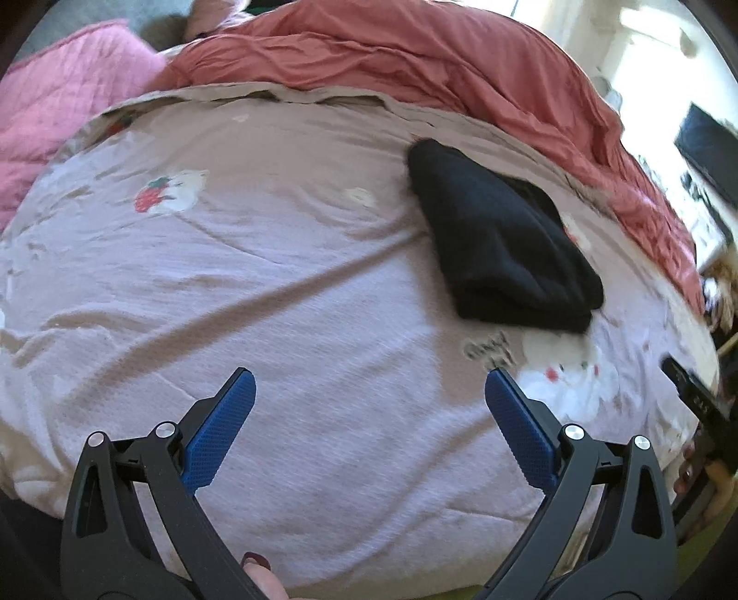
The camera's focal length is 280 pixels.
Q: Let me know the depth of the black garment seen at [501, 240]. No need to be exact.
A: roughly 21cm
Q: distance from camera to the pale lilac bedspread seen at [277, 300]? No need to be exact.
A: roughly 18cm
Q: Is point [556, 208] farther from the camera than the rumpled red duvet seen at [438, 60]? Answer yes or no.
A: no
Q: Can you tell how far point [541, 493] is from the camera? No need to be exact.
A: roughly 13cm
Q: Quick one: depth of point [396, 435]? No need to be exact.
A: roughly 15cm
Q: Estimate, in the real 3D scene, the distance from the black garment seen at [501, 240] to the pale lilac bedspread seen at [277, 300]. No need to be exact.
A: roughly 17cm
